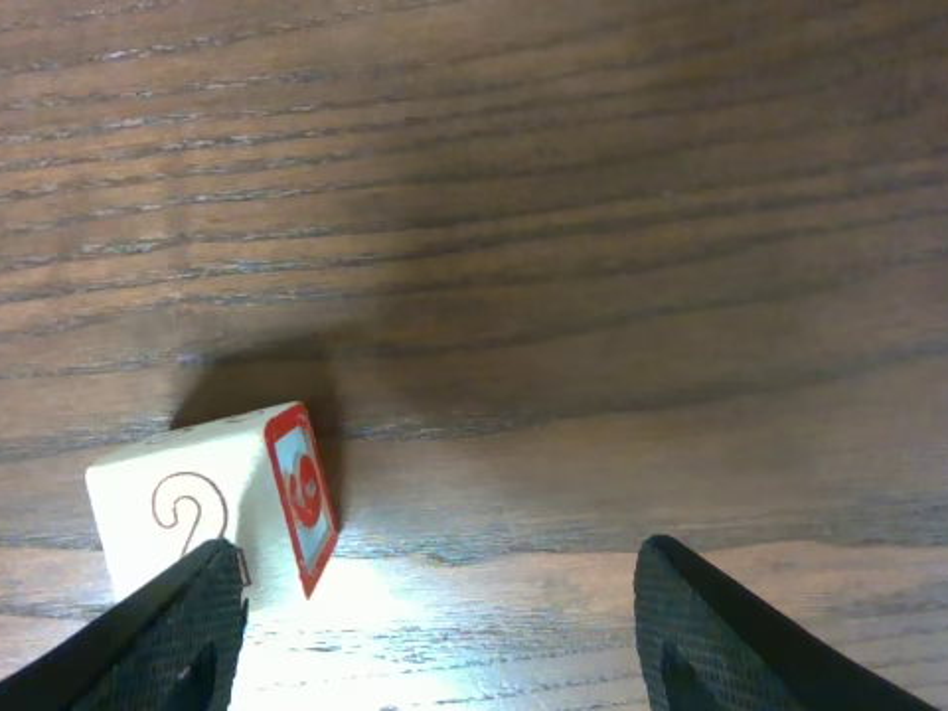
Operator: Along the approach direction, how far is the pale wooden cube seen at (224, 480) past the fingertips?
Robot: 0.012m.
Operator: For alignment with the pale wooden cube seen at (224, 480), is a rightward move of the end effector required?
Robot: No.
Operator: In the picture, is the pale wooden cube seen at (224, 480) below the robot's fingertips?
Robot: No.
